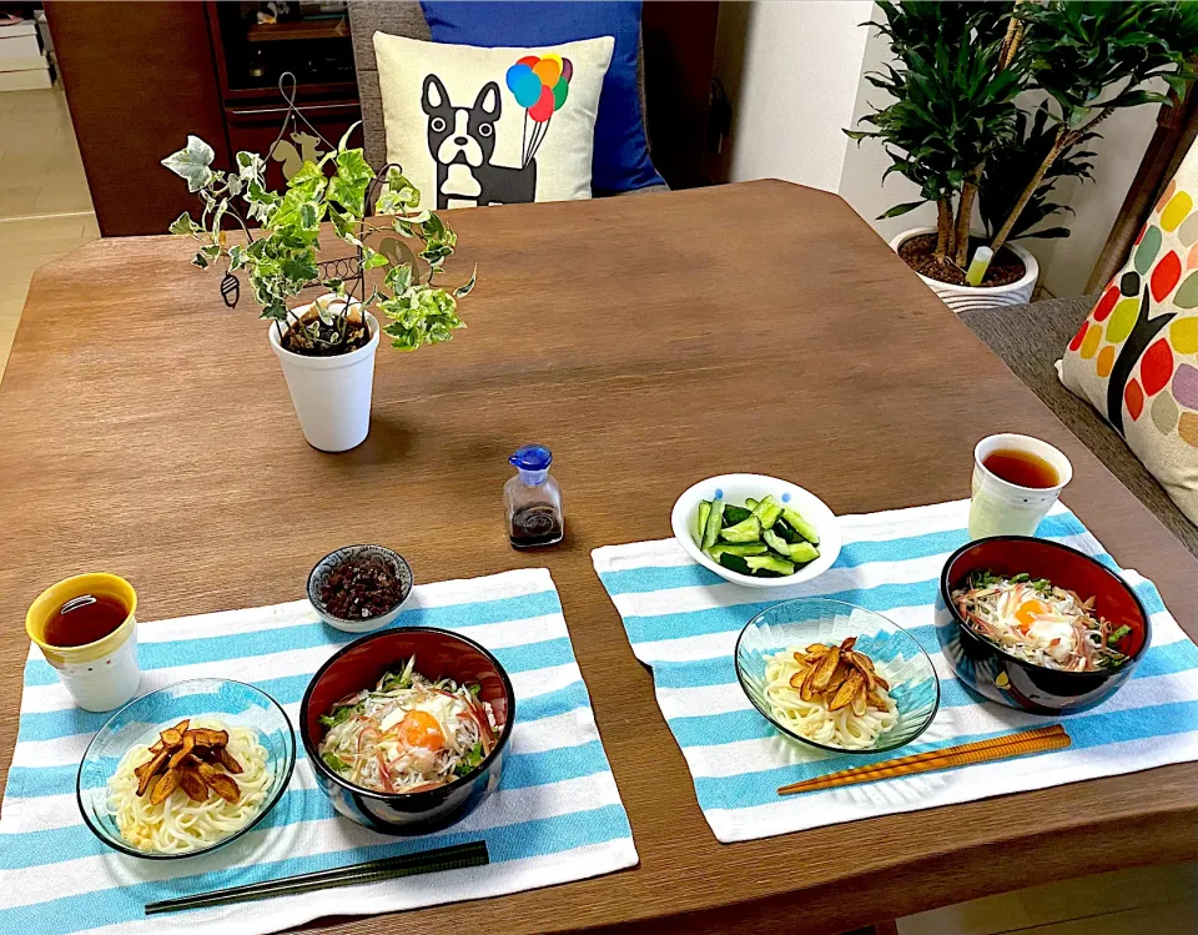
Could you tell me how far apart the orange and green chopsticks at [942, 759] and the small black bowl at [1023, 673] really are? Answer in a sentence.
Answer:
Going straight from the orange and green chopsticks at [942, 759] to the small black bowl at [1023, 673] covers 3.4 inches.
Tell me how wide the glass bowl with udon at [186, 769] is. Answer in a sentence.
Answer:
The estimated width of the glass bowl with udon at [186, 769] is 6.2 inches.
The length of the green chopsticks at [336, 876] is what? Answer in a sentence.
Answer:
Taking its longest dimension, the green chopsticks at [336, 876] measure about 9.3 inches.
